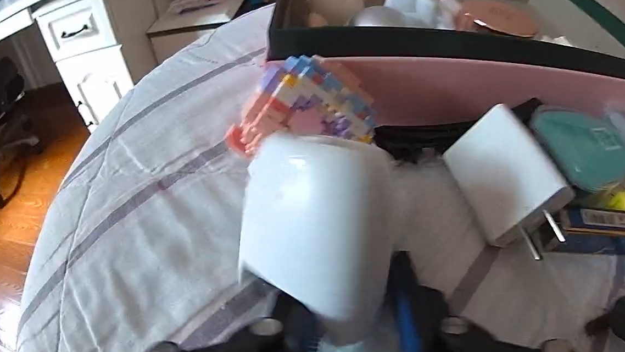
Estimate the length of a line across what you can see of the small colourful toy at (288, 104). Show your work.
Physical size ~ 4.8 cm
Endpoints: (242, 110), (368, 95)
Apparent size = sqrt((368 - 242)**2 + (110 - 95)**2) = 127 px
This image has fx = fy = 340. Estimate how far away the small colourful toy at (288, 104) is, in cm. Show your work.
Distance from the camera = focal length * physical size / apparent size = 340 * 4.8 / 127 = 12.9 cm
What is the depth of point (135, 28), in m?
0.79
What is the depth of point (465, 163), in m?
0.14
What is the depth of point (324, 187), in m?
0.08
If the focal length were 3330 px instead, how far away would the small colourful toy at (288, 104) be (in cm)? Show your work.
Distance from the camera = focal length * physical size / apparent size = 3330 * 4.8 / 127 = 125.9 cm
